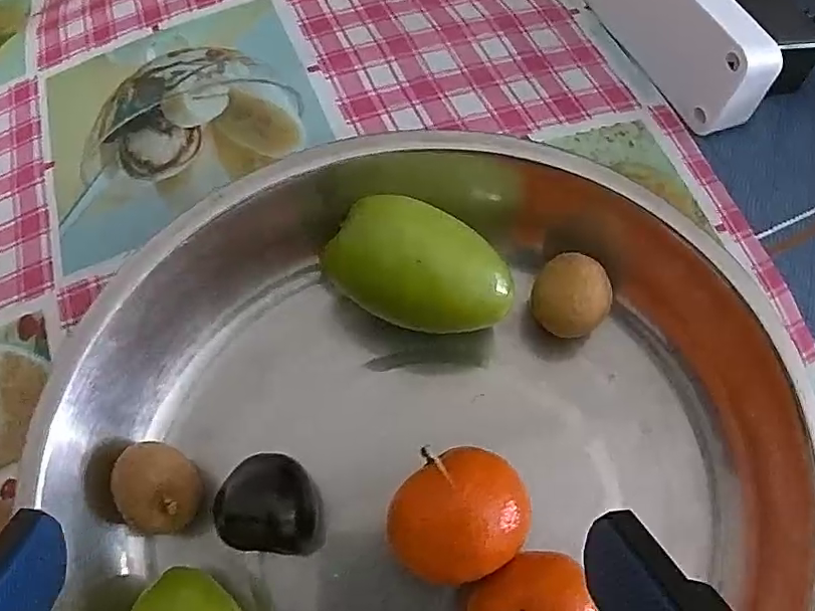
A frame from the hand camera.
Prompt: If arms enter from the left and right edges of the photo and the nearer arm always does the grasp, should the left arm take the tray at <757, 292>?
Response: no

Prompt: To tow the white power box at <671, 16> closer to the centre of the photo, which side of it should the rope be tied to, right or left?
Response: left

Prompt: Seen through the front of a slide of this image, which side holds the white power box at <671, 16>, left or right?
Response: right

Prompt: Is the claim 'the tray at <757, 292> is not on the right side of the photo' correct?
Response: no

